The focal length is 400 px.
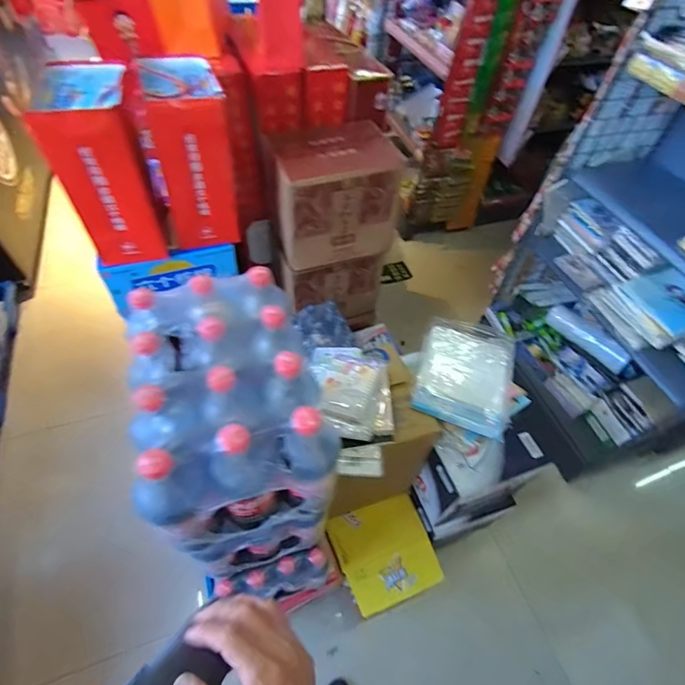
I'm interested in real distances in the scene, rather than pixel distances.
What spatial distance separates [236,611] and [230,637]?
0.088ft

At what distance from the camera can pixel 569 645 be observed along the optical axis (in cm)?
113.9

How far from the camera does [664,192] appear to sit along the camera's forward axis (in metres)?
1.292

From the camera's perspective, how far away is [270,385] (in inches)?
19.78

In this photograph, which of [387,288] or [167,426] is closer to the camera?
[167,426]

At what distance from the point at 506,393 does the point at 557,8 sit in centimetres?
155.1

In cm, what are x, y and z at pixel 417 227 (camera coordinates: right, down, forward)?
(42.6, -64.8, 225.6)

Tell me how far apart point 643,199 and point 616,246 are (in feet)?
0.760

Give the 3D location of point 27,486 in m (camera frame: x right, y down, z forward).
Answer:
(-1.150, 0.526, 1.457)

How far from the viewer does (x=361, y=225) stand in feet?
3.489

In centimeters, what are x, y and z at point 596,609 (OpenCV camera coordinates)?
(72.6, 76.2, 114.1)

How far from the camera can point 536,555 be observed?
1.296m

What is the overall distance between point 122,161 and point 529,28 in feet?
5.200

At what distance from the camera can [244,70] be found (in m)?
0.938

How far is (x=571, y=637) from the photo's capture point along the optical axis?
45.03 inches

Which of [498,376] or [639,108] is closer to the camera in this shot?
[498,376]

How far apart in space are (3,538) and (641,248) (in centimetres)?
233.9

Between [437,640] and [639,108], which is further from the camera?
[437,640]

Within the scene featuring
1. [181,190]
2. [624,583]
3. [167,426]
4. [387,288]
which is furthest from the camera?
[387,288]

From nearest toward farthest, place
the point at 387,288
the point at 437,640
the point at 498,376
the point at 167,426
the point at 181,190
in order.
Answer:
the point at 167,426, the point at 181,190, the point at 498,376, the point at 437,640, the point at 387,288

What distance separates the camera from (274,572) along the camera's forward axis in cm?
78.4

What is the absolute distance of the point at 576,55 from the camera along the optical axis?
1859 mm

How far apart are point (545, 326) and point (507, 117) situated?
962mm
